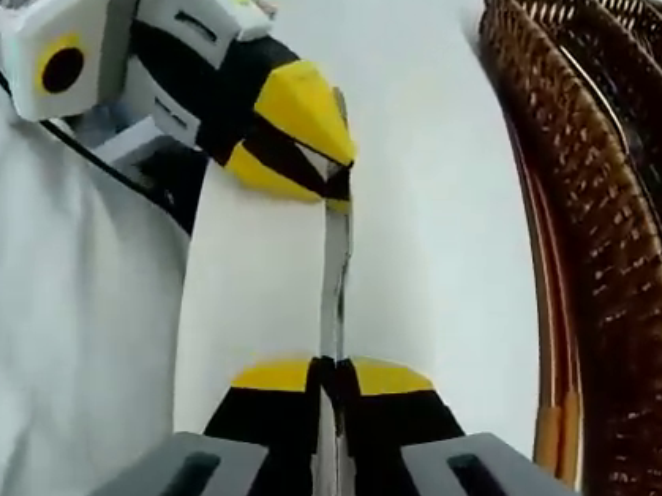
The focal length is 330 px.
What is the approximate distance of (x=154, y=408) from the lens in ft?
0.460

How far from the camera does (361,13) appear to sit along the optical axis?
0.232 metres

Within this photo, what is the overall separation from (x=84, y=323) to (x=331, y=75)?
20.6cm

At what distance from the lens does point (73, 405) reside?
10.7 centimetres

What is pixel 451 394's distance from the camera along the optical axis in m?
0.118

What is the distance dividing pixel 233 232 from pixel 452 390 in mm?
124

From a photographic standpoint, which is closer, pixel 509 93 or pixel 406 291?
pixel 406 291

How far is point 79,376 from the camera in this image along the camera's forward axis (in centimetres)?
11.5

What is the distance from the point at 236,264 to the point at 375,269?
0.064 metres

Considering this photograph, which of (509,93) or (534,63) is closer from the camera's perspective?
(534,63)

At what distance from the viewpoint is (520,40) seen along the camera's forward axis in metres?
0.132

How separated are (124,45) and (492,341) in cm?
22.3

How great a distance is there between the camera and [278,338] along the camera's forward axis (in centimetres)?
13.6

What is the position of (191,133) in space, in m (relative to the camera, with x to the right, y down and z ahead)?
(-0.070, -0.057, 0.151)

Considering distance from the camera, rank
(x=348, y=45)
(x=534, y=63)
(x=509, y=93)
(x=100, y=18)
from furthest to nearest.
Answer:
1. (x=348, y=45)
2. (x=509, y=93)
3. (x=534, y=63)
4. (x=100, y=18)

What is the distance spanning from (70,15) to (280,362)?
6.35 inches

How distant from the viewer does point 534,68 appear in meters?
0.127

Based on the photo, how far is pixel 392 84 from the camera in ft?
0.620

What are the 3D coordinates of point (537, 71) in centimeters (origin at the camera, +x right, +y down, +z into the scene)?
(10.3, -8.4, 12.5)

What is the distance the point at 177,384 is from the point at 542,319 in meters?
0.163

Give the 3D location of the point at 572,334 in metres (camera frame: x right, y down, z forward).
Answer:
(0.102, 0.039, 0.112)

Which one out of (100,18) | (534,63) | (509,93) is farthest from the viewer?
(509,93)

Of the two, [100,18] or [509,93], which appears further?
[509,93]
